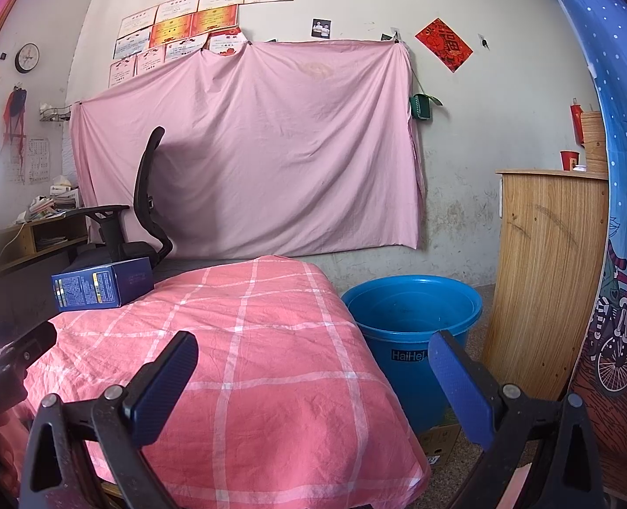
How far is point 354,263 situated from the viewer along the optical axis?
4.691 ft

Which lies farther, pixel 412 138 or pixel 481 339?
pixel 412 138

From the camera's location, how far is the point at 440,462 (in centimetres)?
46.0

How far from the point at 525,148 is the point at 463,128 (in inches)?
23.90

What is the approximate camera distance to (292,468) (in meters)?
0.131

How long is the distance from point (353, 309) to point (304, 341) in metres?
0.265

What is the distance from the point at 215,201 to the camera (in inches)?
49.06

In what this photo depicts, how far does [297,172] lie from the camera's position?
125.3cm

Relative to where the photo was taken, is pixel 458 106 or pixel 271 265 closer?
pixel 271 265

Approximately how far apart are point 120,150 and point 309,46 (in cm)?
116.0

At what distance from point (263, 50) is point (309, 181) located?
78.0 centimetres

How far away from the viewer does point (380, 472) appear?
0.146 metres

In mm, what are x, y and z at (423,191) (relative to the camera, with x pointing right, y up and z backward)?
(595, 341, -1340)

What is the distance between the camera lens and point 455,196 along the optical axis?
1.397m

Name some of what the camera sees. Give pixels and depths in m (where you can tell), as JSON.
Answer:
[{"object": "wooden cabinet", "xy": [547, 277]}, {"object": "blue plastic tub", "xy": [410, 316], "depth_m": 0.594}, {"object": "cardboard box", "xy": [439, 438], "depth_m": 0.440}]

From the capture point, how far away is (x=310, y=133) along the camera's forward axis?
4.028 feet

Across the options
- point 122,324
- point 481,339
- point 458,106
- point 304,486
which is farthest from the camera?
point 458,106

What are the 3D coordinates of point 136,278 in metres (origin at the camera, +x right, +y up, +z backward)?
(-0.345, -0.046, -0.442)
